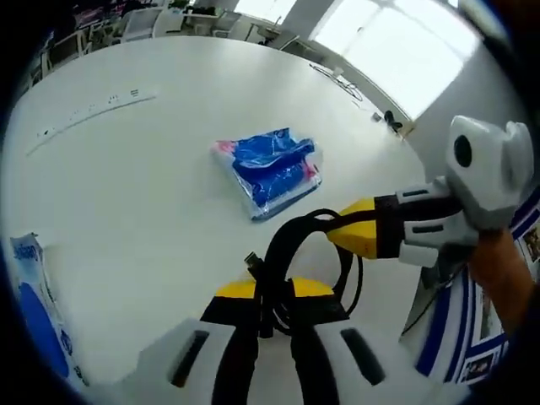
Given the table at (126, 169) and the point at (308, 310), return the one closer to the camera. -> The point at (308, 310)
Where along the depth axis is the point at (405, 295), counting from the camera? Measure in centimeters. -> 23 cm
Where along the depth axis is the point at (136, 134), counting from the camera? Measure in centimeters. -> 16 cm
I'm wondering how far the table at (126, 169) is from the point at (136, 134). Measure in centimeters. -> 6 cm
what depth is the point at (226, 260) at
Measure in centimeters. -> 15 cm
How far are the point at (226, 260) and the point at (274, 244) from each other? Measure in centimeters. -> 5 cm
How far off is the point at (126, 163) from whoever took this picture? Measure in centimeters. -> 14 cm
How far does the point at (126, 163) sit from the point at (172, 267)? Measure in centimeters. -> 13 cm
